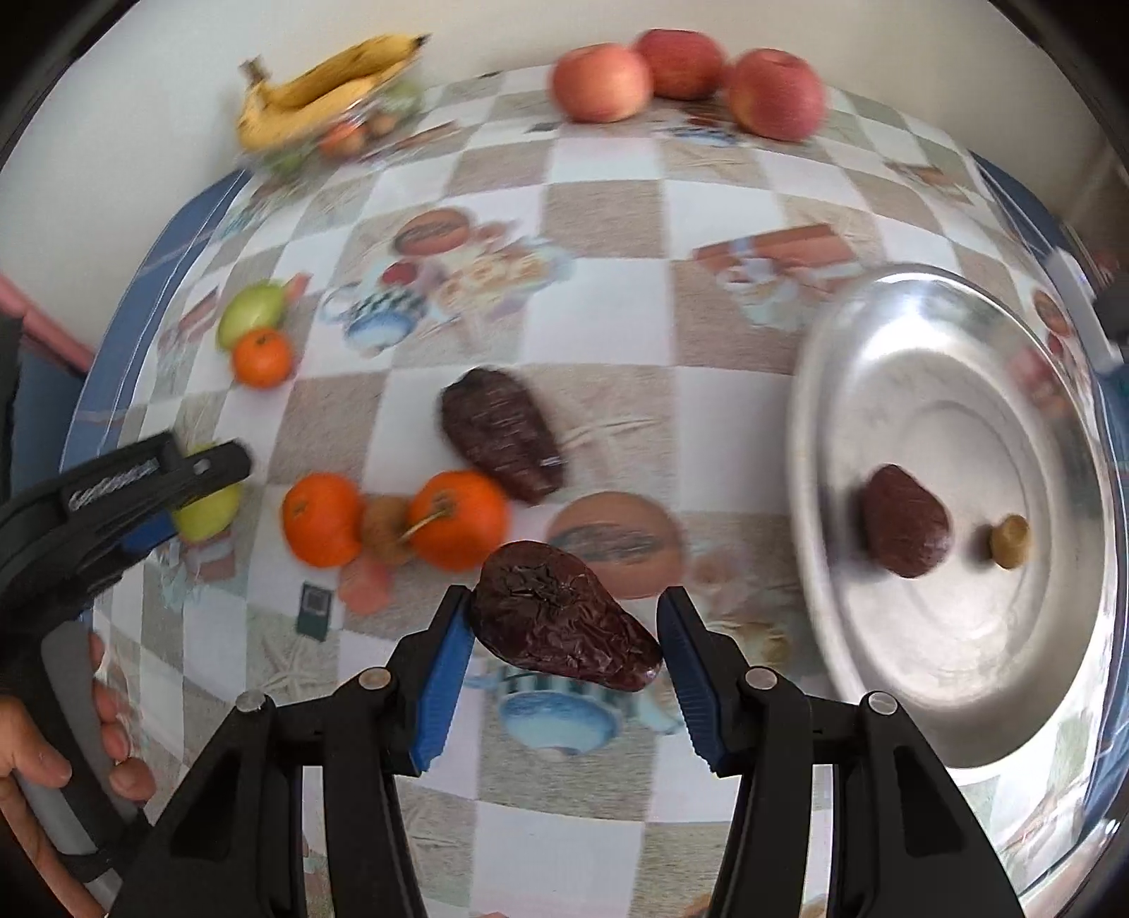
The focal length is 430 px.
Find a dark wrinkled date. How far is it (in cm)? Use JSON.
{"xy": [542, 613], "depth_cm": 10.5}
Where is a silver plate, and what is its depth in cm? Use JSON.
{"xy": [919, 374], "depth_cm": 15.0}
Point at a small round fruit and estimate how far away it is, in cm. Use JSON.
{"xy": [323, 505], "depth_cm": 14.4}
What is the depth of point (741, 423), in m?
0.159
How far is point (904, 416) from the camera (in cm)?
14.8
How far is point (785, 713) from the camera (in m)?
0.062
